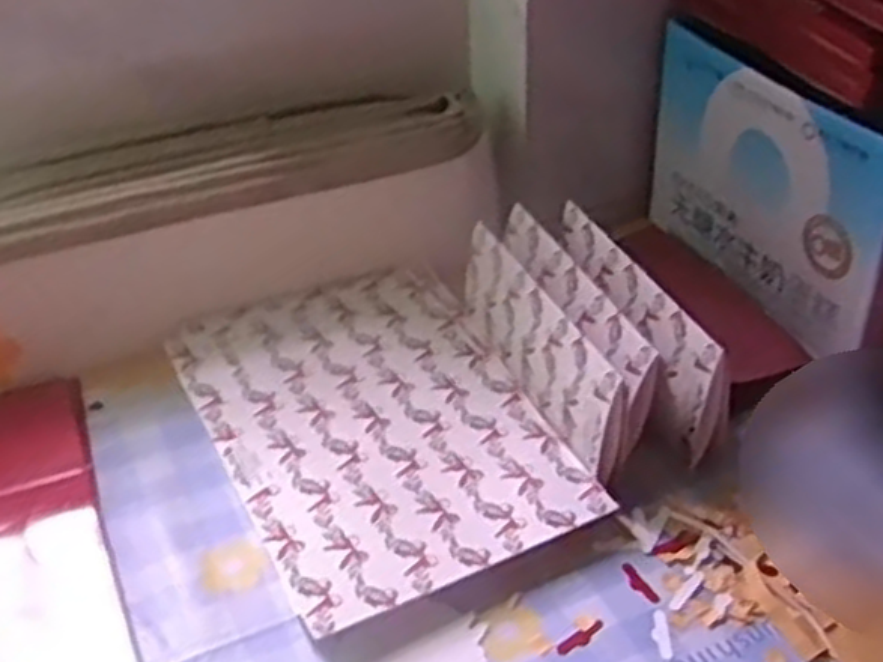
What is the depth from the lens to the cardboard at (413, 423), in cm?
63.0
